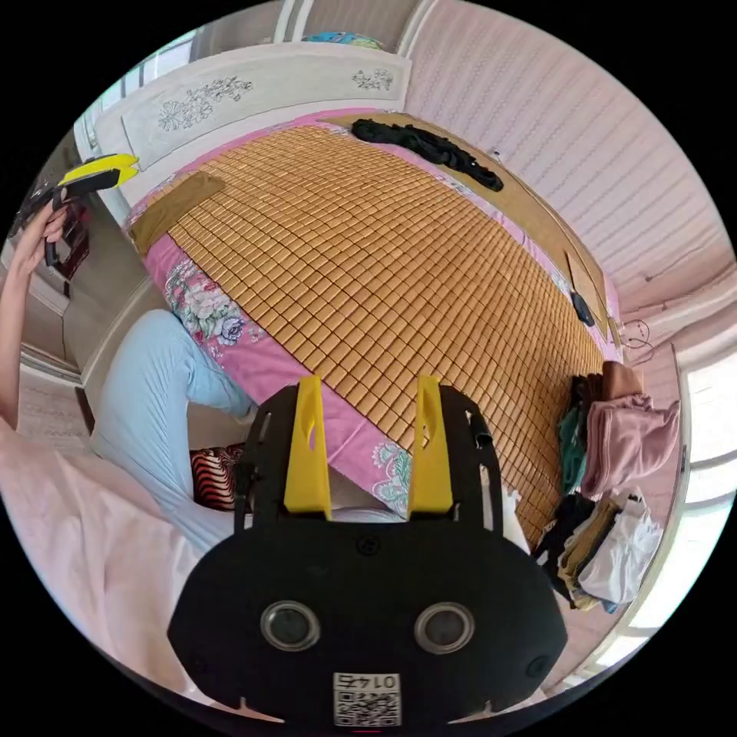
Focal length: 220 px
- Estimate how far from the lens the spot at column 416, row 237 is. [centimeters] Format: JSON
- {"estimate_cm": 35.6}
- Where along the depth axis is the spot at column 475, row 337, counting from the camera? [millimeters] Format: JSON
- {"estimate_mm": 331}
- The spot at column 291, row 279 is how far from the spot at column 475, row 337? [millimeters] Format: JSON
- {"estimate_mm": 306}
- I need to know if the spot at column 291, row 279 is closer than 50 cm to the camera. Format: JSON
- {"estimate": true}
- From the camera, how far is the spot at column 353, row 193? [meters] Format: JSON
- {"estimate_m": 0.372}
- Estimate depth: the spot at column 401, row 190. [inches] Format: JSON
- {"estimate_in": 15.6}
